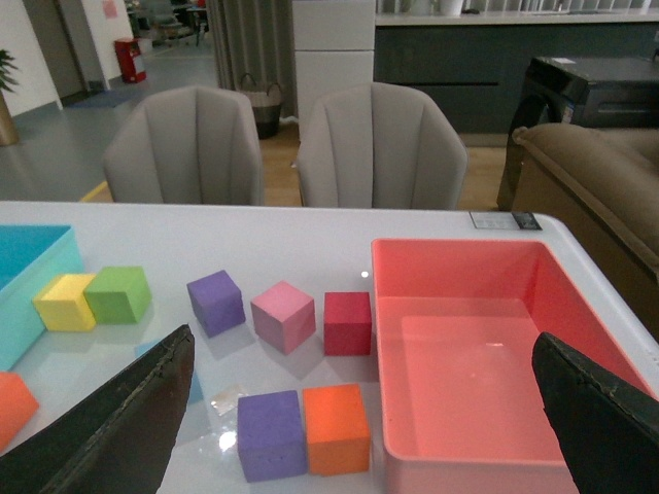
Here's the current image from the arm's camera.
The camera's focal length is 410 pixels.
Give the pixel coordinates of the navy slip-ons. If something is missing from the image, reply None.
None
At which pixel can you see a pink bin, and how far away, in centimeters? If something is missing from the image, reply None.
(x=463, y=257), 60.1 centimeters
